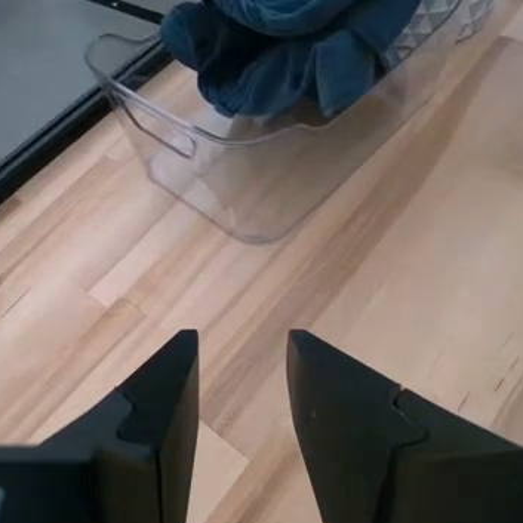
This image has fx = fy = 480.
Cam-frame end effector up/down to face the cloth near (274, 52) = up
the cloth sideways distance from gripper (centimeters) = 3.7 right
